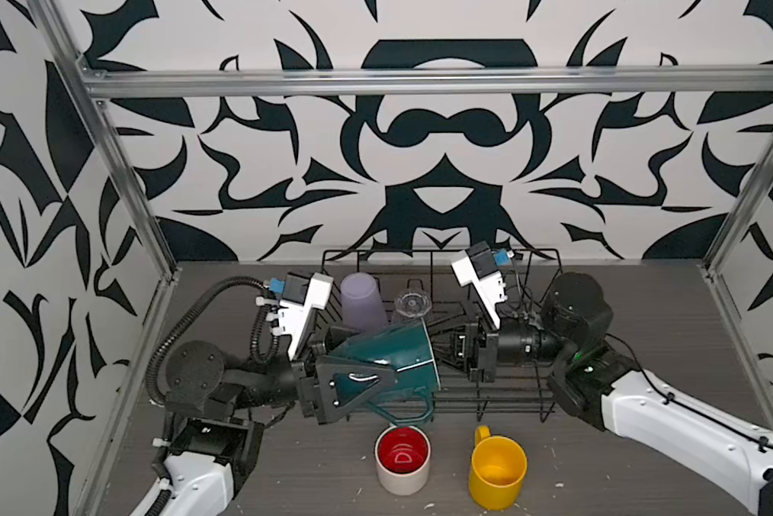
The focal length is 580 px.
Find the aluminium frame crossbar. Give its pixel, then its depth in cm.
(420, 82), 95.4 cm
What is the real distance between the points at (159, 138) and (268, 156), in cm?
19.2
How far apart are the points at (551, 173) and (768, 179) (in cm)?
40.5
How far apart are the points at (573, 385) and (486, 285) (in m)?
0.14
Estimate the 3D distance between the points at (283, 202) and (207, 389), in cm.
70.5
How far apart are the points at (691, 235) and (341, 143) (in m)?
0.75
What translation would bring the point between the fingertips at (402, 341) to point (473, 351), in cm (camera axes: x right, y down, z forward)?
8.1, 1.1, -1.6
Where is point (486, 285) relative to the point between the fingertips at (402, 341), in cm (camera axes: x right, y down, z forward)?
9.4, -6.3, -2.6
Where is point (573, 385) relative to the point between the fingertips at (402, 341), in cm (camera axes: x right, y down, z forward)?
18.8, 4.7, -3.5
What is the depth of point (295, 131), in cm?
104.7
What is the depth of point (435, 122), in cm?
102.8
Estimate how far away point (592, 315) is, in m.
0.59
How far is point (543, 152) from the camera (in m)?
1.09
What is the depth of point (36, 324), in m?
0.86
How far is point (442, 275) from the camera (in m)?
1.13
